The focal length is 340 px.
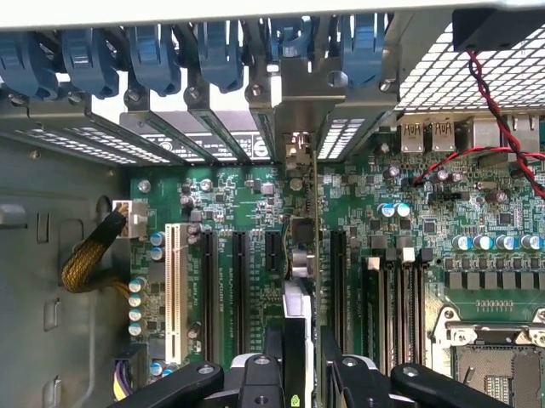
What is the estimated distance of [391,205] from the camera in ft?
0.676

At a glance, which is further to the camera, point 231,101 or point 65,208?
point 65,208

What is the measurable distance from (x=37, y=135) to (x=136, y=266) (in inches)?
4.38

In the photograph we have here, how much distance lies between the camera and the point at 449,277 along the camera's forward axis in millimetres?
204

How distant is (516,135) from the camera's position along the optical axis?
17.9 centimetres

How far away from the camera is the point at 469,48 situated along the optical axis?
87 mm

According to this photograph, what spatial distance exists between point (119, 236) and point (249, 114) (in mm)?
123

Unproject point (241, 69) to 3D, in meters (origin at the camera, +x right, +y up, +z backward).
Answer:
(-0.009, 0.042, -0.101)

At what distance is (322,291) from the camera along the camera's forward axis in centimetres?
21.1

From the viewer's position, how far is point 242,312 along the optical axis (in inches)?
8.44

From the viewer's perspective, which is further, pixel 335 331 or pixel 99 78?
pixel 335 331

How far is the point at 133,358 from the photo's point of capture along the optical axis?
20.1cm

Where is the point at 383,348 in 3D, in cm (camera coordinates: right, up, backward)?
(6.8, -8.6, -20.3)

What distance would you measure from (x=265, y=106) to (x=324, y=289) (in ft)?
0.453

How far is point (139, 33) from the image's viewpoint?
0.093 metres

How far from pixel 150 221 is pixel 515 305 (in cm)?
23.6

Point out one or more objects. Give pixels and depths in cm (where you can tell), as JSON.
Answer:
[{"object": "gpu", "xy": [304, 254]}, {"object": "green motherboard", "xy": [231, 196], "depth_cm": 21.9}]

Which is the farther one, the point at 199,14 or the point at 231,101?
the point at 231,101
